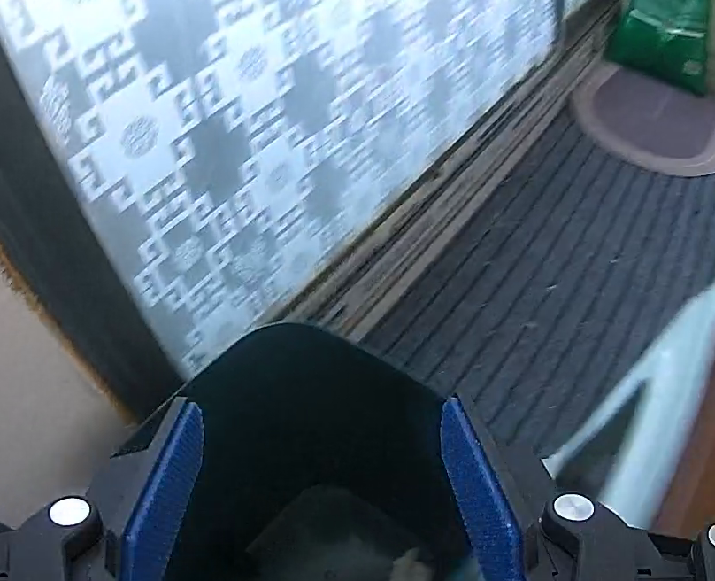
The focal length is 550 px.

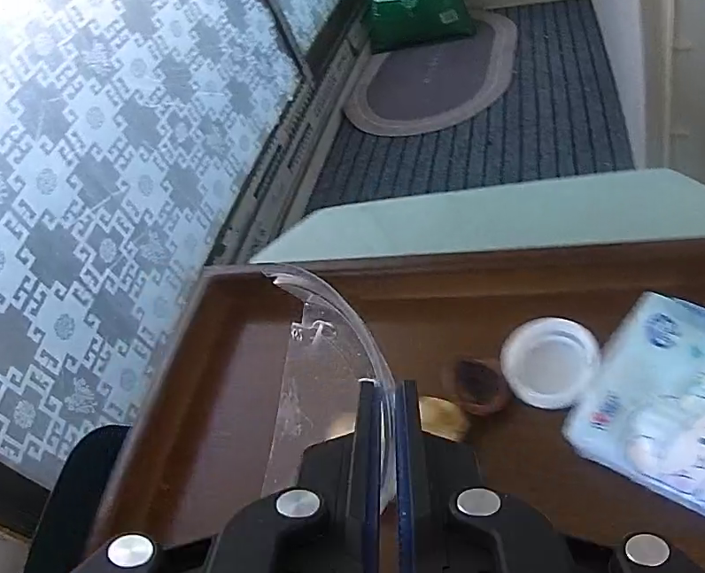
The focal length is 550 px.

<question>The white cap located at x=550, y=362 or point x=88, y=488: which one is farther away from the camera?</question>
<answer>Point x=88, y=488, I'd say.</answer>
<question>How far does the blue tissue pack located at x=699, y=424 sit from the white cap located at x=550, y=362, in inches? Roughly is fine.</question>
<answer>Looks like 2 inches.</answer>
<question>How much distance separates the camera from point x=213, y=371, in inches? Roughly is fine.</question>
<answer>9 inches.</answer>
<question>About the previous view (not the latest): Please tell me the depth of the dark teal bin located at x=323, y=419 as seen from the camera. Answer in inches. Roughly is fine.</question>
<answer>Roughly 19 inches.</answer>
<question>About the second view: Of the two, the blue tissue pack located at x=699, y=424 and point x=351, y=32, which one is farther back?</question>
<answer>point x=351, y=32</answer>
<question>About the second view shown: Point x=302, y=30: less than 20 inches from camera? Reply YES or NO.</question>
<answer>NO.</answer>
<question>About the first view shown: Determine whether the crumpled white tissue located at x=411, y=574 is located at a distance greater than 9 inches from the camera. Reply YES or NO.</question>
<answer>YES.</answer>
